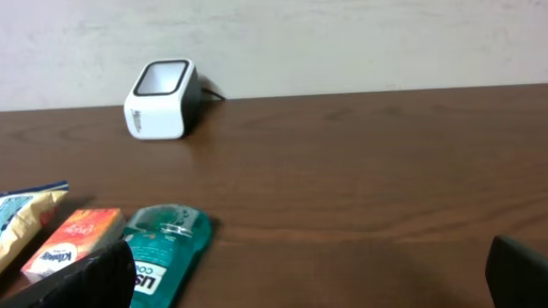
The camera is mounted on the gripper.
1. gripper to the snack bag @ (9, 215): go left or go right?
left
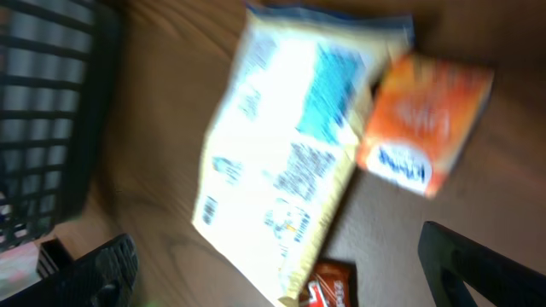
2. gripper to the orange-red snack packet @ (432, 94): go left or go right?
right
